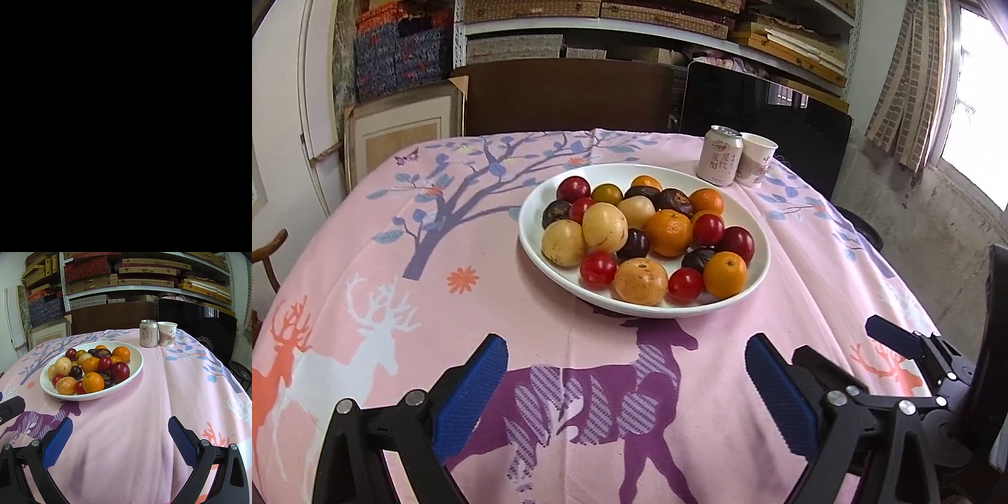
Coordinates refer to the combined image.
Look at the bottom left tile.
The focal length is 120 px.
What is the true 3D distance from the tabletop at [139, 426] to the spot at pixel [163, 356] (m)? About 0.242 meters
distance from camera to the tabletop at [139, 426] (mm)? About 170 millimeters
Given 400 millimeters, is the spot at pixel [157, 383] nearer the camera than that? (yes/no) Yes
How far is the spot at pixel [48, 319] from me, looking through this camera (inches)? About 43.2 inches
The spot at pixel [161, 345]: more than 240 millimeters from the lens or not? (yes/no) Yes
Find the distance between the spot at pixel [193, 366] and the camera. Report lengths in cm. About 28.1 centimeters
